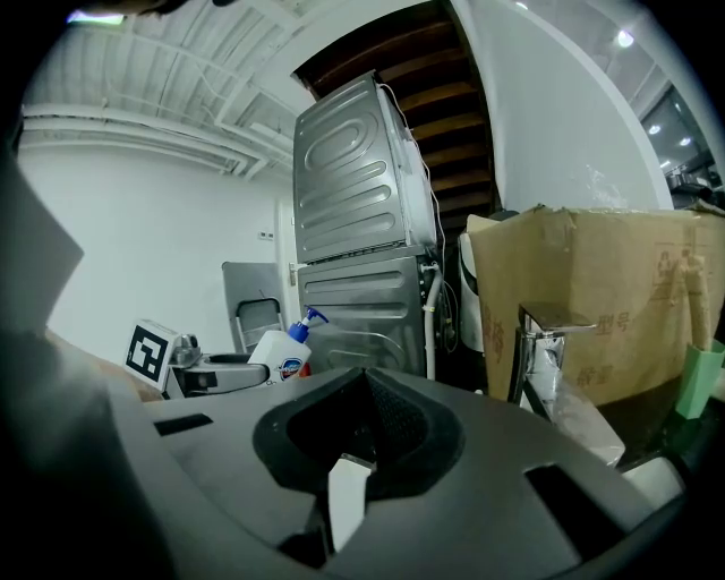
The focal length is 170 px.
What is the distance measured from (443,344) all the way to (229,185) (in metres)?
2.550

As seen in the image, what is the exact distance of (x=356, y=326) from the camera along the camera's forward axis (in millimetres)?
579

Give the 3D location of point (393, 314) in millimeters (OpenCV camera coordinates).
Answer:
(91, 88, 514)

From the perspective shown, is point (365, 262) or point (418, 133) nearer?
point (365, 262)

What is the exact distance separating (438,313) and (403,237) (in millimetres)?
278

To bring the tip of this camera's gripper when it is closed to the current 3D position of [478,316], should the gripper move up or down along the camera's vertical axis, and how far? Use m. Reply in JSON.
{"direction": "down", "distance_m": 0.139}

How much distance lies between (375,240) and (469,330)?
0.916m

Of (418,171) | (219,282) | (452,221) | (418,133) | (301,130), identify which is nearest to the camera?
(418,171)

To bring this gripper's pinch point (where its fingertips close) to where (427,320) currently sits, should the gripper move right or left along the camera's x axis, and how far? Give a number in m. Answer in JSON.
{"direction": "right", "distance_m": 0.192}

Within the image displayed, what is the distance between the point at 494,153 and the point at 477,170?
0.797ft

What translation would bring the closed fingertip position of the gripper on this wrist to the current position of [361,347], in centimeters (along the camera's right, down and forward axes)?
(0.0, 16.1, 46.8)

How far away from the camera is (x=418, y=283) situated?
0.474m

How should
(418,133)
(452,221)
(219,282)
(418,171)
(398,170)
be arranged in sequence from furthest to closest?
(452,221), (219,282), (418,133), (418,171), (398,170)

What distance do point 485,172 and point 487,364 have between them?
1764mm

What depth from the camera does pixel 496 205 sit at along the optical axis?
151.4cm

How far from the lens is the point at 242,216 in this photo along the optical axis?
1736 millimetres

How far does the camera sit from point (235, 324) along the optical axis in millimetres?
1418

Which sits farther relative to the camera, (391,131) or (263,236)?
(263,236)

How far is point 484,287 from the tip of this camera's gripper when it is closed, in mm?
448

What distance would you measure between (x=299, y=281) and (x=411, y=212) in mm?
516

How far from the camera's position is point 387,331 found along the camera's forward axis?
52.6 cm

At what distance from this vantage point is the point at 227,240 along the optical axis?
157.9cm

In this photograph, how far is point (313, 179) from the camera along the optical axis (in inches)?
24.52

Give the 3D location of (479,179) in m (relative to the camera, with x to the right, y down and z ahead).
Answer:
(1.109, -1.015, 1.308)

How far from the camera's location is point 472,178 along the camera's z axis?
4.387ft

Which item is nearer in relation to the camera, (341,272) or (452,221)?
(341,272)

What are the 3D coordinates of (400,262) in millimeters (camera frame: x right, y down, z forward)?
(106, -67, 488)
